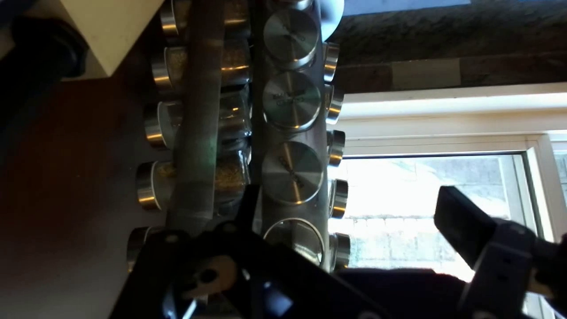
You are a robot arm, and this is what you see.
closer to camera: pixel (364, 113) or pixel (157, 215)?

pixel (157, 215)

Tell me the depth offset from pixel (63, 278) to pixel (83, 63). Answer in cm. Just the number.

-12.0

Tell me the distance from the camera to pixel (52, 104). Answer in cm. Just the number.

25.6

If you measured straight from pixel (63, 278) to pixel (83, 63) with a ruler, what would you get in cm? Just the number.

20.3

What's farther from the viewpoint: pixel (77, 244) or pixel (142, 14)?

pixel (77, 244)

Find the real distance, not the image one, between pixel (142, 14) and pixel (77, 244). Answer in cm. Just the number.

20.6

